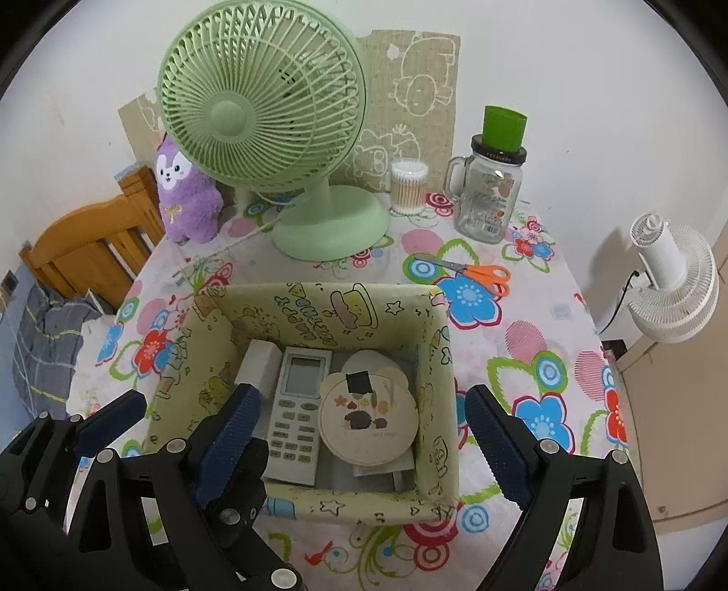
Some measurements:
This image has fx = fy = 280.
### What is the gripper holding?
Nothing

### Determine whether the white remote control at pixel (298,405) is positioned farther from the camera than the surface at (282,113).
yes

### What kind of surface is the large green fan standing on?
A table with a floral cloth

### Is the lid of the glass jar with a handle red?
No, the top of the jar is green.

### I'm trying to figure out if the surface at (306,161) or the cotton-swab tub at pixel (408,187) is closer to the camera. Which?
surface at (306,161)

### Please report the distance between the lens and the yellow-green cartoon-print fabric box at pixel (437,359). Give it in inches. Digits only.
6.6

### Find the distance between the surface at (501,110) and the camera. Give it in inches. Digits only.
9.2

